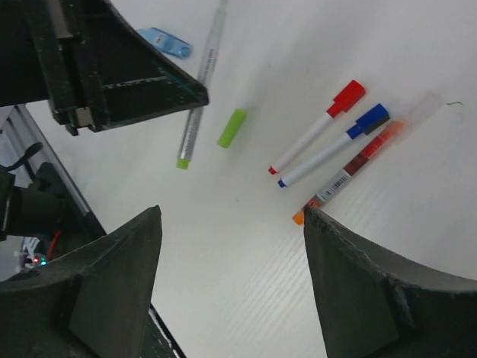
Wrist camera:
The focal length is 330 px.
green cap position in the image ... [232, 127]
